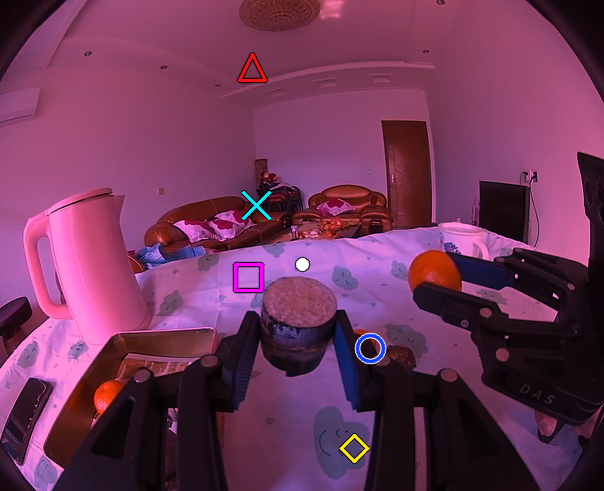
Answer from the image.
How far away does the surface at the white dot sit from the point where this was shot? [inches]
17.0 inches.
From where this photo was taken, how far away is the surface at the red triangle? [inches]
101.0 inches.
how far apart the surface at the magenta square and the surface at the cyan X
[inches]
164.1 inches.
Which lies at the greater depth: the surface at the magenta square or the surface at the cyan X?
The surface at the cyan X.
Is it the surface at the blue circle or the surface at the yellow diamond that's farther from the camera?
The surface at the yellow diamond.
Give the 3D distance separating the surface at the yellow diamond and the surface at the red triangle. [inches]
155.7 inches.
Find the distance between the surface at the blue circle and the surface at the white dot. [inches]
13.6 inches.
